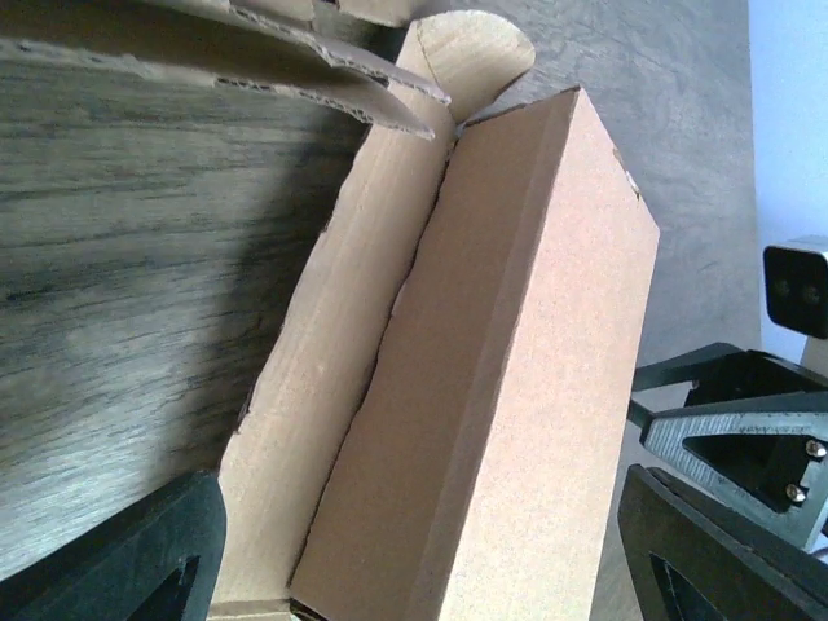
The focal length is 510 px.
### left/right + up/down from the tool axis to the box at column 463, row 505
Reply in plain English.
Jog 1.1 cm to the right and 2.5 cm down.

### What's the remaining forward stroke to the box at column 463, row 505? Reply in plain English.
Roughly 2.3 cm ahead of the tips.

